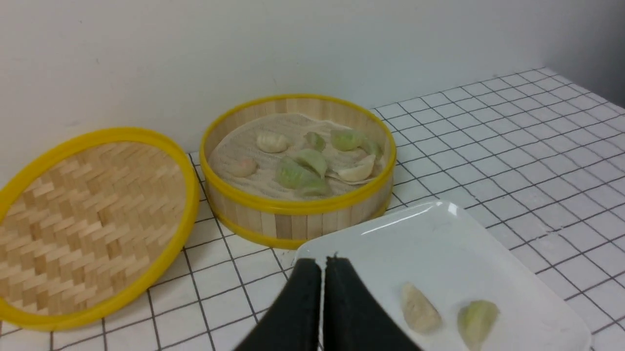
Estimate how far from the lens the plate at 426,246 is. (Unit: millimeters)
Somewhere near 523 millimeters.

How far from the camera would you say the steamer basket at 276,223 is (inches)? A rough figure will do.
Approximately 20 inches.

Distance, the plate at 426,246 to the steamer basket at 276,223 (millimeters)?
~180 millimeters

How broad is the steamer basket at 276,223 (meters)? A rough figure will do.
Looks like 0.26 meters.

